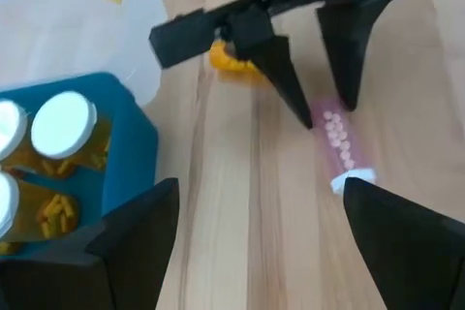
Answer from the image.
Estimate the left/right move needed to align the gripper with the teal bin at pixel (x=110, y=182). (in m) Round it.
left: 0.08m
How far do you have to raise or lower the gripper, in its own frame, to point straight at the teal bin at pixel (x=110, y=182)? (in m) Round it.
down: 0.03m
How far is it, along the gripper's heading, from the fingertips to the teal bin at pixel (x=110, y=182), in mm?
69mm
